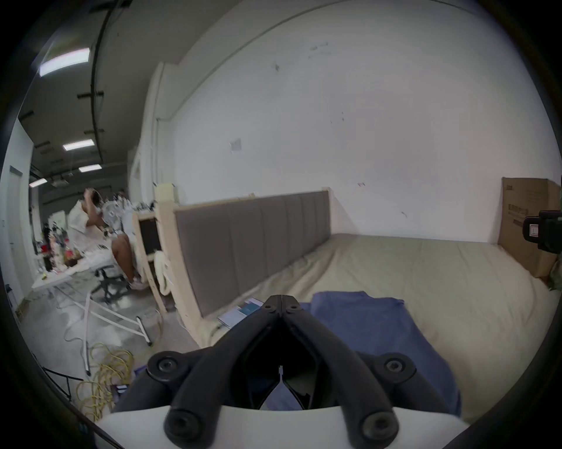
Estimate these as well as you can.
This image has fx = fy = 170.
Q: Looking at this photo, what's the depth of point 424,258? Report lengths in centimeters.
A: 64.7 cm
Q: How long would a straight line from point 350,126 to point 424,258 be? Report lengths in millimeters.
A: 1069 mm
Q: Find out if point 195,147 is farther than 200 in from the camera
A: nope
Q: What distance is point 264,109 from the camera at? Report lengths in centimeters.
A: 150.2 cm
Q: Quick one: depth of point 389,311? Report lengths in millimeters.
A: 395 mm
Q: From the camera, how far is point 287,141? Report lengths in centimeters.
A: 144.2 cm
